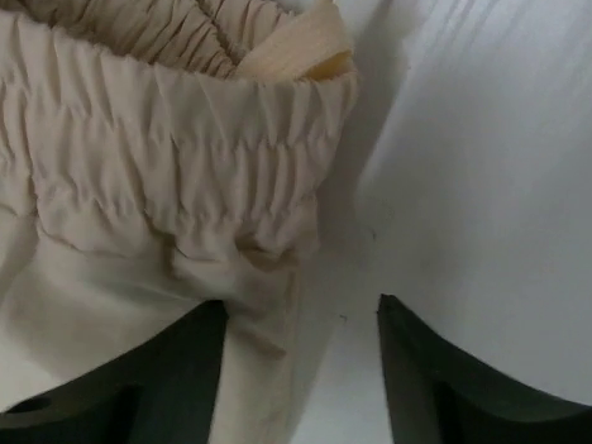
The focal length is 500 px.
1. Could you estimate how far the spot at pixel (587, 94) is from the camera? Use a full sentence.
The picture puts the spot at pixel (587, 94) at a depth of 0.11 metres.
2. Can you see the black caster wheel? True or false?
false
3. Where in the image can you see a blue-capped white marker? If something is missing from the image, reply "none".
none
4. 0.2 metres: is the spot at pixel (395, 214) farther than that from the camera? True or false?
false
